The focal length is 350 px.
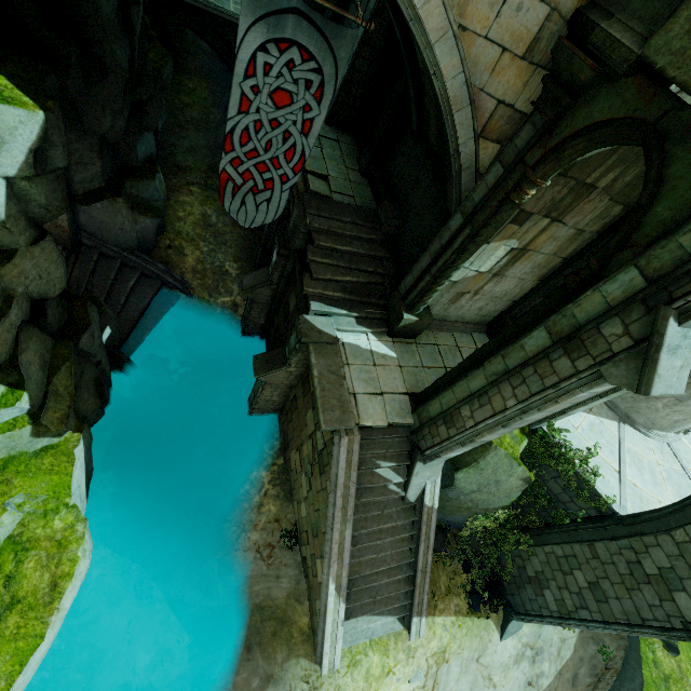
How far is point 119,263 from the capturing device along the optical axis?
12555 millimetres

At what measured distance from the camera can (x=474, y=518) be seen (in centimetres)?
1084

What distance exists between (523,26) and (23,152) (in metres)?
8.30

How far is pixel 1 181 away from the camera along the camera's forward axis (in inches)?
229

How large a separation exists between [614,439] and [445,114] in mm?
11719

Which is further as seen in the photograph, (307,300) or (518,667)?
(518,667)

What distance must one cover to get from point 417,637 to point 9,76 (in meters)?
15.0

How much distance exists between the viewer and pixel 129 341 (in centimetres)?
1207

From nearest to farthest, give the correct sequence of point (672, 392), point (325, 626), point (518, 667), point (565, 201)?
point (672, 392) < point (565, 201) < point (325, 626) < point (518, 667)

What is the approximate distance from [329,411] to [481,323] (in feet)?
21.8

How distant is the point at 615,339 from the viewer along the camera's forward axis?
191 inches

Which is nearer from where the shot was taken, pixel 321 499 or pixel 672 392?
pixel 672 392

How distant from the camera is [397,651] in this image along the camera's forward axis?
362 inches

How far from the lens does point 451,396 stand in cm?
763

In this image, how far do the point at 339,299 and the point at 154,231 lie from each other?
27.5ft

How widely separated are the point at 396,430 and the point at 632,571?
6042 mm

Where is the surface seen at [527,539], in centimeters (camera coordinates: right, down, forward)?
(531, 566, 1009)

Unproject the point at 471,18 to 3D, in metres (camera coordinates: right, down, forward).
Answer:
(1.90, -4.93, 5.22)

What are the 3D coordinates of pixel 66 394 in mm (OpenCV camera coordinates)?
(-6409, 1128, 7934)

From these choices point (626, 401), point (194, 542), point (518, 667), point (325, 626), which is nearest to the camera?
point (325, 626)

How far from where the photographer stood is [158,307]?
1318 cm

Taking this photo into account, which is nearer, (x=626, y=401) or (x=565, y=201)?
(x=565, y=201)

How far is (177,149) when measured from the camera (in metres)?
17.0
